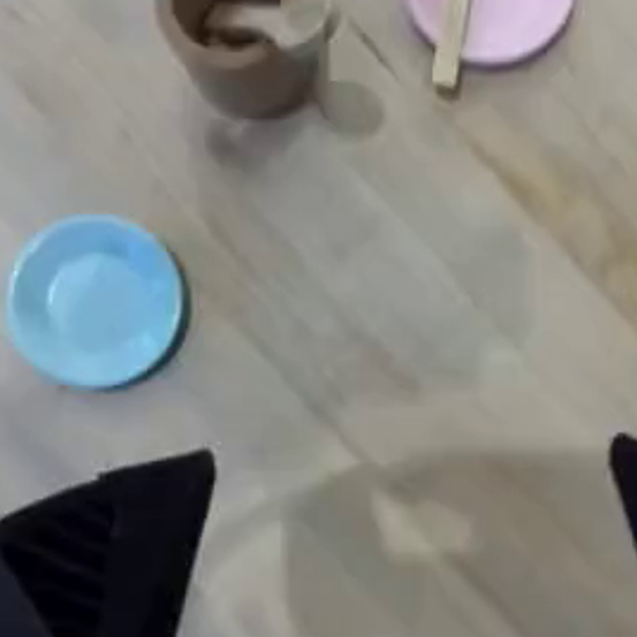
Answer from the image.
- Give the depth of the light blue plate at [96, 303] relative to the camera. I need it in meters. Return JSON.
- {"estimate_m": 0.397}
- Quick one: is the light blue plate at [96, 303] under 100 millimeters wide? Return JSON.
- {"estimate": true}
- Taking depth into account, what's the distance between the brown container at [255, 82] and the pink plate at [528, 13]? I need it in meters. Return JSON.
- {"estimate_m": 0.132}
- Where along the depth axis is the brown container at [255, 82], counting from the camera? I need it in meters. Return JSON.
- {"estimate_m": 0.362}
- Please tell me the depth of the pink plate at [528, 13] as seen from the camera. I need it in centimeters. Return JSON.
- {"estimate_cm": 39.9}
